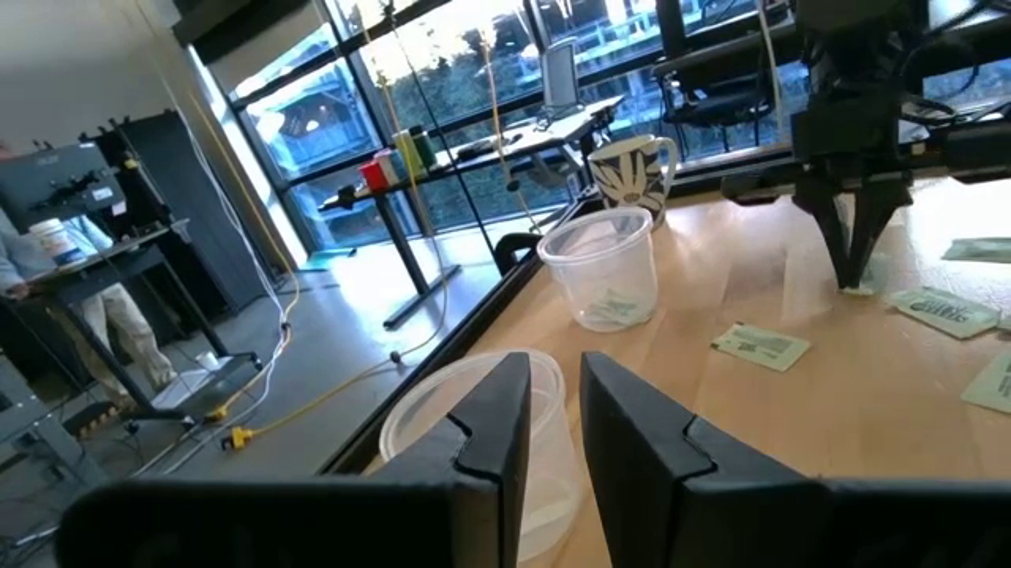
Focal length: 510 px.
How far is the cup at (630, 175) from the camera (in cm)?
64.4
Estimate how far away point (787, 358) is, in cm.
35.0
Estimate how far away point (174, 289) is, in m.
3.196
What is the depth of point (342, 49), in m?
3.859
